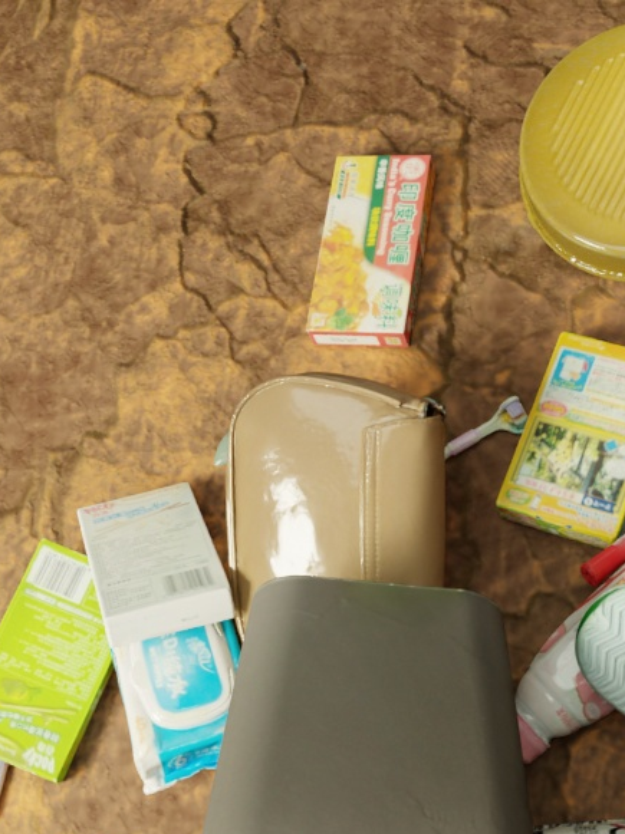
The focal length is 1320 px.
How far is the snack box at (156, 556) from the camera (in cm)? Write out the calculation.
Edges: (139, 493), (174, 632)
Physical span parallel to the image plane ~ 10.0 cm
Span in pixels = sqrt((174 - 139)**2 + (632 - 493)**2) = 143 px
Depth = focal length * physical span / span in pixels = 1320 * 10.0 / 143 = 92.3 cm
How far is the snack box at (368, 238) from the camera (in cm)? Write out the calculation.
Edges: (381, 154), (356, 345)
Physical span parallel to the image plane ~ 14.8 cm
Span in pixels = sqrt((381 - 356)**2 + (345 - 154)**2) = 193 px
Depth = focal length * physical span / span in pixels = 1320 * 14.8 / 193 = 101.2 cm
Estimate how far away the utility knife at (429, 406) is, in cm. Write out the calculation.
Edges: (212, 463), (458, 454)
Physical span parallel to the image plane ~ 18.2 cm
Span in pixels = sqrt((458 - 212)**2 + (463 - 454)**2) = 246 px
Depth = focal length * physical span / span in pixels = 1320 * 18.2 / 246 = 97.7 cm
